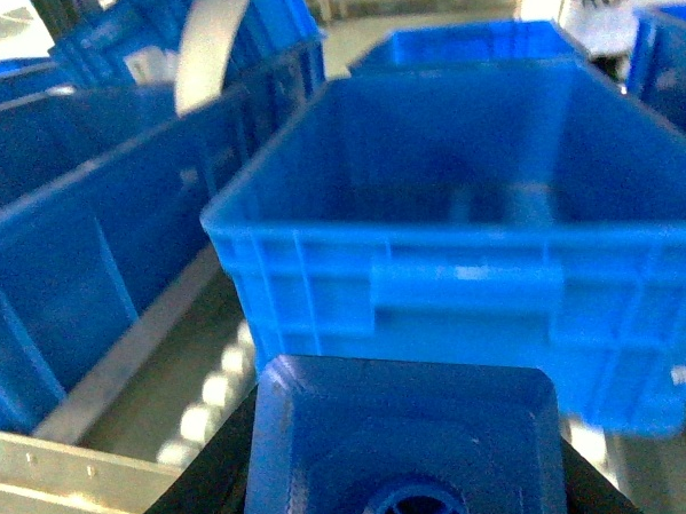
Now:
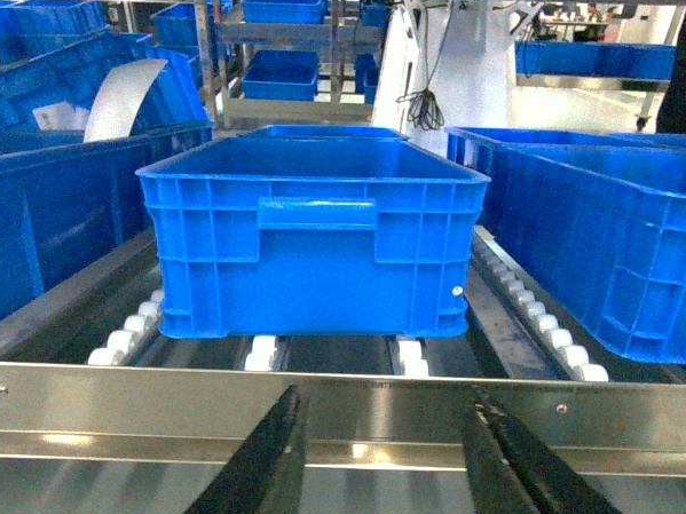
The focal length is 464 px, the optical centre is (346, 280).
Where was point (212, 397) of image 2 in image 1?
out of view
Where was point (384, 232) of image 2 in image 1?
[569, 304]
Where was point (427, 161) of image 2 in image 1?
[628, 119]
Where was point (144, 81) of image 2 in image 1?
[232, 14]
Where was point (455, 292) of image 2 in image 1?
[675, 376]
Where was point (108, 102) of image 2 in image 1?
[194, 48]
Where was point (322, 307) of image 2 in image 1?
hidden
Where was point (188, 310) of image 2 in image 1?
hidden
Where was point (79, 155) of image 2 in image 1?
[158, 144]
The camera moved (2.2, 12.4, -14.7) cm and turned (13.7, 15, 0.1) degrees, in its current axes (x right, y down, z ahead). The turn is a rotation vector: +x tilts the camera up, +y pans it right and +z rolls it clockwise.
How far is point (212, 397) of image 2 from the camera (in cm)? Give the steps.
Match in image 1: out of view, so can't triangulate
Depth by eye ≈ 38.2 cm
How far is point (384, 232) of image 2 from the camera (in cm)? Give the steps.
Match in image 1: (569, 304)
Lens distortion: small
With the camera's turn undone = (569, 304) rotated by (-13.7, -15, -0.1) degrees = (439, 412)
Parallax in y = 412 - 232 = 180 px
Pixels from centre = 412 - 280 = 132 px
Depth = (focal length × move down - pixels from centre × move ahead) / parallax = (464 × 12.4 - 132 × (-14.7)) / 180 = (5753.6 - (-1940.4)) / 180 = 7694 / 180 = 42.7 cm
